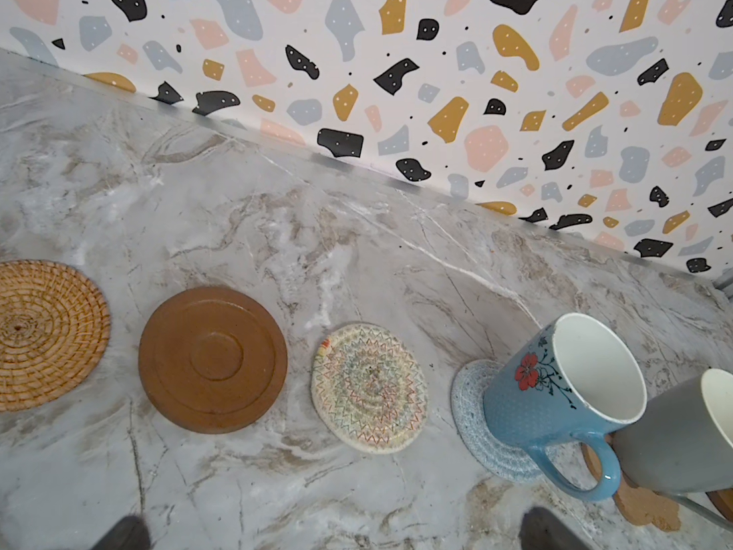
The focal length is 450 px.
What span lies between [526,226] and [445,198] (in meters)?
0.123

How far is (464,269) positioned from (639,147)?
274mm

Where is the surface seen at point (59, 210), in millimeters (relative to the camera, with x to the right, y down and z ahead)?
(-252, -49, 349)

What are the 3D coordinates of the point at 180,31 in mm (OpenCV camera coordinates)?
(-188, -227, 441)

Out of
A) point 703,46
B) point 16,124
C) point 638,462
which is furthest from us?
point 703,46

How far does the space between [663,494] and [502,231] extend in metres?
0.303

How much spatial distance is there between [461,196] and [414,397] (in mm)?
322

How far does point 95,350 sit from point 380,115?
37.7 cm

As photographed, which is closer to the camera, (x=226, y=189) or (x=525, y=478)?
(x=525, y=478)

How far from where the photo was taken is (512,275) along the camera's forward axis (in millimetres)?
547

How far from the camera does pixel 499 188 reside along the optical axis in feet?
2.035

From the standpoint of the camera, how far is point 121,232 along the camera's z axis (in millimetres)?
363

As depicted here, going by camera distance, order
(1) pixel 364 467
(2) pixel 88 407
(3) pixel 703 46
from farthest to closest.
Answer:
(3) pixel 703 46 → (1) pixel 364 467 → (2) pixel 88 407

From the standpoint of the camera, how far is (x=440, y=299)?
0.475 meters

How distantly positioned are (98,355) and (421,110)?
40.8 centimetres

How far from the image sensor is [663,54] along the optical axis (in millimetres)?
496

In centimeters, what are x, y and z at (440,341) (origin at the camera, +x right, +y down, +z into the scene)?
(7.0, 6.1, 44.4)

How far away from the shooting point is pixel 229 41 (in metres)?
0.453

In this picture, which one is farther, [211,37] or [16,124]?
[211,37]

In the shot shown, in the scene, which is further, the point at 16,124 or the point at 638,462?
the point at 638,462

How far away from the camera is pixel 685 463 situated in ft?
1.261

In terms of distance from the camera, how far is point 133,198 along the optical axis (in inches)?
15.18

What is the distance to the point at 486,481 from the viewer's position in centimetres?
38.0
